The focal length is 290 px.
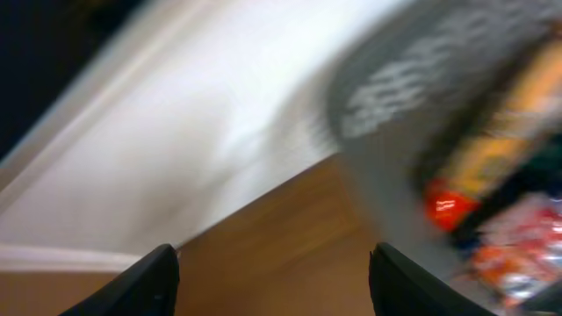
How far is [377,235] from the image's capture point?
1.532 feet

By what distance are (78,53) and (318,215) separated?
1.431 feet

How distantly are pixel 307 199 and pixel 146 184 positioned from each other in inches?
11.51

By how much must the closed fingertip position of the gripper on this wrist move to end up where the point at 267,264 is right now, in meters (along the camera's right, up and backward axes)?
(-0.027, -0.174, -0.465)

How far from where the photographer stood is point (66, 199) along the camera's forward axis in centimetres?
44.6

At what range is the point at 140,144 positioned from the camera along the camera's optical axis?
0.40 m

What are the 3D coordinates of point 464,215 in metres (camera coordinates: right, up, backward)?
(0.213, -0.066, -0.330)

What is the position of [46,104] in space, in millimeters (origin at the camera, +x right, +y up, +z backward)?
(-311, 72, -373)

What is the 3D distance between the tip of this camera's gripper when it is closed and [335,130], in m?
0.20

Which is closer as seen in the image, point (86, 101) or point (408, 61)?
point (408, 61)

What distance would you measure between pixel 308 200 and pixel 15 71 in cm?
47.7

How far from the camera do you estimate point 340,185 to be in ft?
1.75

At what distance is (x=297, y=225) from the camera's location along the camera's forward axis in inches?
21.78

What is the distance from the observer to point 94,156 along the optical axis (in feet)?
1.29

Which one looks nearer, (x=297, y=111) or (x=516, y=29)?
(x=516, y=29)

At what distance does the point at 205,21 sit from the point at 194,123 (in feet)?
0.48

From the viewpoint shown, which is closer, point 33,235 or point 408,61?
point 408,61

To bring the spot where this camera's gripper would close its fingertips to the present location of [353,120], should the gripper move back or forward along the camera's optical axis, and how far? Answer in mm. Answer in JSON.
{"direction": "forward", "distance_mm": 208}

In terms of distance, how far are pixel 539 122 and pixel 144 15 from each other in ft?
1.39

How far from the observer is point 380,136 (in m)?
0.35

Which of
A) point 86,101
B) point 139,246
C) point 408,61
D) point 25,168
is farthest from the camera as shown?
point 139,246

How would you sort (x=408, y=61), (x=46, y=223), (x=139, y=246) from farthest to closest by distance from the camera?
(x=139, y=246), (x=46, y=223), (x=408, y=61)

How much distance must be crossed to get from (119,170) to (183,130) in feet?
0.41

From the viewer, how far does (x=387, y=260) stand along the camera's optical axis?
0.08 metres

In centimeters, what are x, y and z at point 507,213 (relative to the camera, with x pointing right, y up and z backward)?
(23.4, -5.7, -29.2)

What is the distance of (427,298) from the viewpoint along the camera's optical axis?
6.3 cm

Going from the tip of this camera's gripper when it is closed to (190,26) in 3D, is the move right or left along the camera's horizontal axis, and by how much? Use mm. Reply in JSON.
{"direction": "left", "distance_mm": 92}
